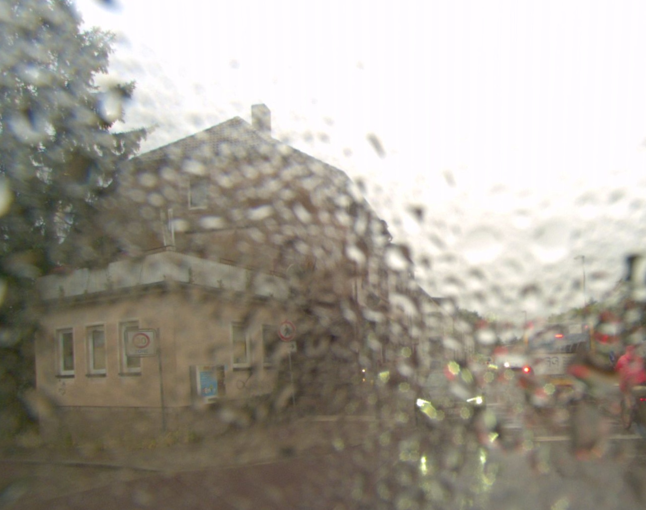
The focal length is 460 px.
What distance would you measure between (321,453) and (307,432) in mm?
2489

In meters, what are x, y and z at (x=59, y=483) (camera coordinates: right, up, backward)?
(-5.12, -4.55, -9.52)

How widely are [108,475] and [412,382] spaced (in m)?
18.5

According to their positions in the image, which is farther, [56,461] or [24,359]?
[24,359]

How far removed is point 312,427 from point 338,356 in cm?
397

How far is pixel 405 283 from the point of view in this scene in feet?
89.7

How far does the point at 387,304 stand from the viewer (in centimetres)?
2196

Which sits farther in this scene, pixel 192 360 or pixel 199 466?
pixel 192 360

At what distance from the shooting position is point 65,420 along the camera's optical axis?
14373 mm

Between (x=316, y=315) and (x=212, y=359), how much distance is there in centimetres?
488

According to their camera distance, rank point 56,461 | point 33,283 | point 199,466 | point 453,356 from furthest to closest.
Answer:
point 453,356 > point 33,283 > point 56,461 > point 199,466

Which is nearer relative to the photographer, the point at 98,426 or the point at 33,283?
the point at 98,426

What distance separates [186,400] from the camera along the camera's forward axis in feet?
39.3

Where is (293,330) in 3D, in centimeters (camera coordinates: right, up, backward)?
(-81, -225, -1389)

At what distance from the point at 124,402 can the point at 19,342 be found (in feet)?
17.8

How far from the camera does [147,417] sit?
1231 centimetres

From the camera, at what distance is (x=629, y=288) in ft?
38.7

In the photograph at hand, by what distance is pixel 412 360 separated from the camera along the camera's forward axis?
27486mm

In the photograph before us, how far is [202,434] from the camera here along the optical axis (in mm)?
12217

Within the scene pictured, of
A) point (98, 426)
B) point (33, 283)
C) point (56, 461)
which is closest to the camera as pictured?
point (56, 461)

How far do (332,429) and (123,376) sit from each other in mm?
5734

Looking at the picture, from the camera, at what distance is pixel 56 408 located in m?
14.6

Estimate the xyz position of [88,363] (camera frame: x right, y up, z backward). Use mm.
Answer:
(-6407, -3152, -14071)
